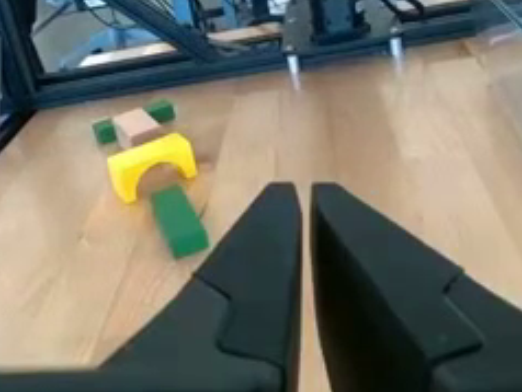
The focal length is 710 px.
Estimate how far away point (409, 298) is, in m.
0.07
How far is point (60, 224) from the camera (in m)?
0.52
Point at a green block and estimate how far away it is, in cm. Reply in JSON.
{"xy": [183, 228], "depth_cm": 46.1}
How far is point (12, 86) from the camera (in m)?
0.78
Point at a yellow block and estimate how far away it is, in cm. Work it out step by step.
Position in the image: (163, 152)
Endpoints: (112, 182), (192, 152)
Size in the image = sqrt((192 - 112)**2 + (182 - 152)**2) = 85 px
True size ~ 6.4 cm
Distance from the camera = focal length * true size / size in the image = 710 * 6.4 / 85 = 53.5 cm
